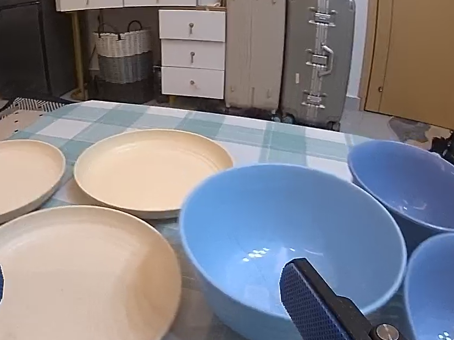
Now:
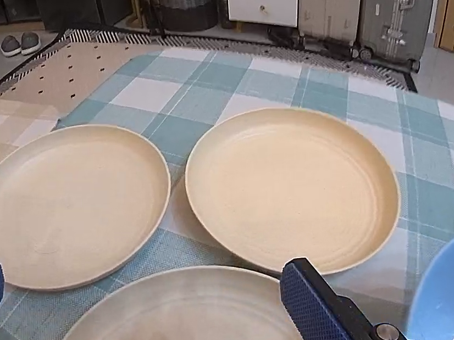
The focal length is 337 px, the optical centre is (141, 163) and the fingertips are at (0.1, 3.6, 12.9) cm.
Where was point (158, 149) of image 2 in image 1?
[63, 156]
